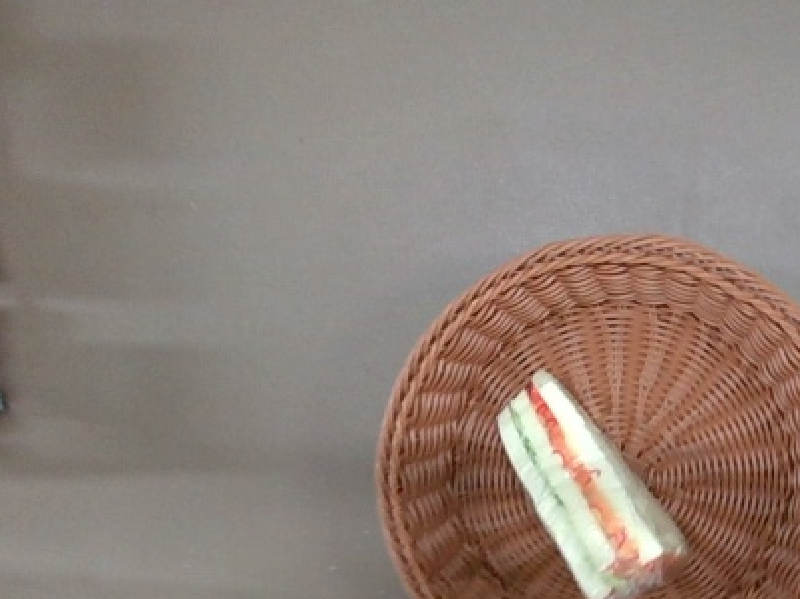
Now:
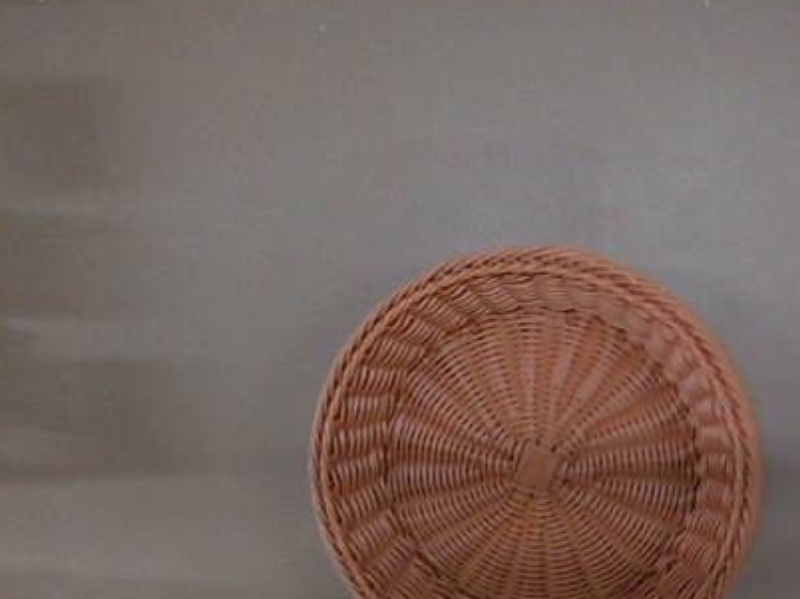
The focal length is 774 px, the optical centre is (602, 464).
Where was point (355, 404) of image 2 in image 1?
[428, 401]
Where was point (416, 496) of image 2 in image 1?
[486, 502]
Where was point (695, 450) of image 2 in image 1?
[790, 459]
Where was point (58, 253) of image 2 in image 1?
[101, 229]
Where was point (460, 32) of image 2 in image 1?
[553, 2]
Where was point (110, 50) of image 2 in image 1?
[168, 9]
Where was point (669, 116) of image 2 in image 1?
[775, 100]
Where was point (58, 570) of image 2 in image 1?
[86, 573]
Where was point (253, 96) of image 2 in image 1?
[323, 64]
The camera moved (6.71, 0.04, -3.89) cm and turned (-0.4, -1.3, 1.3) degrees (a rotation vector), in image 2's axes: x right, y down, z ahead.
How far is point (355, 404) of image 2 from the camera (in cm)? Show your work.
Match in image 1: (428, 401)
Lens distortion: small
Without the rotation = (428, 401) rotated by (0.4, 1.3, -1.3) degrees = (445, 400)
Shift in x = 445 - 355 = 90 px
Pixels from centre = 445 - 602 = -157 px
Depth = (focal length * move right - pixels from centre * move ahead) / shift = (774 * 6.71 - (-157) * (-3.89)) / 90 = (5193.54 - 610.73) / 90 = 4582.81 / 90 = 50.9 cm
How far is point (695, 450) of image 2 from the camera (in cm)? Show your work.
Match in image 1: (790, 459)
Lens distortion: small
Without the rotation = (790, 459) rotated by (0.4, 1.3, -1.3) degrees = (808, 449)
Shift in x = 808 - 695 = 113 px
Pixels from centre = 808 - 602 = 206 px
Depth = (focal length * move right - pixels from centre * move ahead) / shift = (774 * 6.71 - 206 * (-3.89)) / 113 = (5193.54 - (-801.34)) / 113 = 5994.88 / 113 = 53.1 cm
